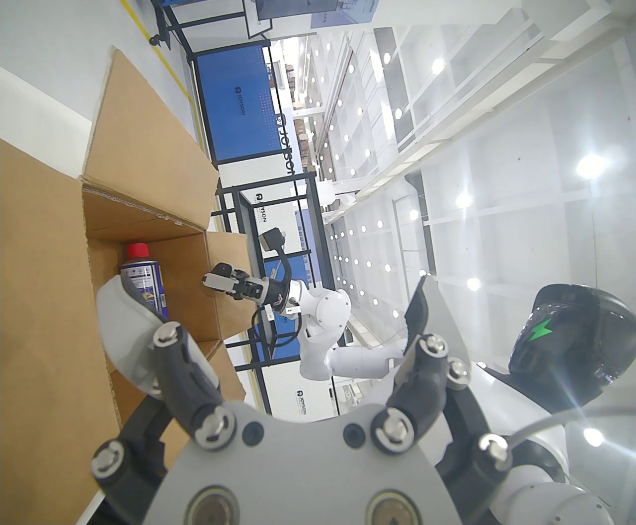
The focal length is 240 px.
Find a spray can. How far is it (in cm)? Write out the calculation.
Location: (144, 272)
Opposite edges: (127, 249), (167, 312)
Span in pixels = √((167 − 127)² + (312 − 249)²) = 75 px
True span ≈ 13.8 cm
Depth = focal length × true span ÷ span in pixels = 240 × 13.8 ÷ 75 = 44.2 cm
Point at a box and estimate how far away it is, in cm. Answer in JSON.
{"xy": [146, 185], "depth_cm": 26.7}
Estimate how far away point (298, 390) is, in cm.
324.2
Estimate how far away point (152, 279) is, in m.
0.43
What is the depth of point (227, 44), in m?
3.09
